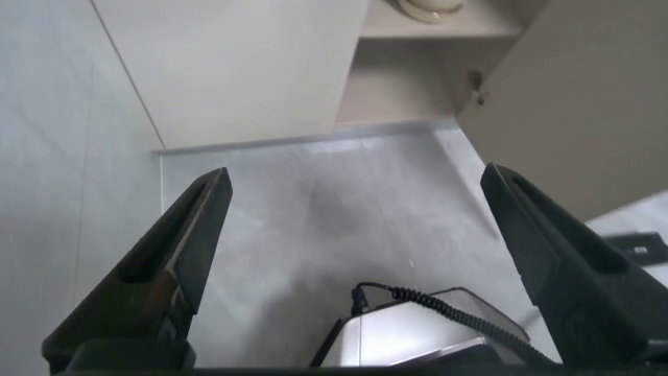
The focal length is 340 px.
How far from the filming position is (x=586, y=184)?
2.194ft

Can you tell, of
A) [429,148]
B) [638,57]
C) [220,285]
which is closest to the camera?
[638,57]

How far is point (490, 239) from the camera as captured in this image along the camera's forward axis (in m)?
0.971

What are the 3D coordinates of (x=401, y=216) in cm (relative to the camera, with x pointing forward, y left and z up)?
(94.8, -18.9, -6.7)

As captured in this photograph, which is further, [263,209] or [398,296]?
[263,209]

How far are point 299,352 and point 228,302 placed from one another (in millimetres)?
196

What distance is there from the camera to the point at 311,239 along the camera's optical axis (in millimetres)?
864

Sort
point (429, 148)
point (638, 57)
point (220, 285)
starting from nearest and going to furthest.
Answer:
point (638, 57), point (220, 285), point (429, 148)

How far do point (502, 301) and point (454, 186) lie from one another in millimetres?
345

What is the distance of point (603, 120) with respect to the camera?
24.46 inches

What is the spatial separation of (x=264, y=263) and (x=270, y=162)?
276 millimetres

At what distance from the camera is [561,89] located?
0.680 metres

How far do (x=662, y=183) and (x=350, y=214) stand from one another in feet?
2.043

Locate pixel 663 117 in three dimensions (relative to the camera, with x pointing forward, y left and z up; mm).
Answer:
(536, -529, 121)

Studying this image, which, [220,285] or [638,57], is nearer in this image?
[638,57]

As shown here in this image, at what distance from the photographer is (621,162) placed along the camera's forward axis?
0.604m

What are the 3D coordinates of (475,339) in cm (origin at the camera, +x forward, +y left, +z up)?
(59.8, -25.2, -26.2)

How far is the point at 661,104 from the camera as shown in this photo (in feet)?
1.751

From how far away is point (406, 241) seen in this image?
92.0cm

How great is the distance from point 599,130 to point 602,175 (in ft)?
0.287

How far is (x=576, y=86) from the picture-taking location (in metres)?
0.660

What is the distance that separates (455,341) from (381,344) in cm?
13.6

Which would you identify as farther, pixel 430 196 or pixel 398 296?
pixel 430 196
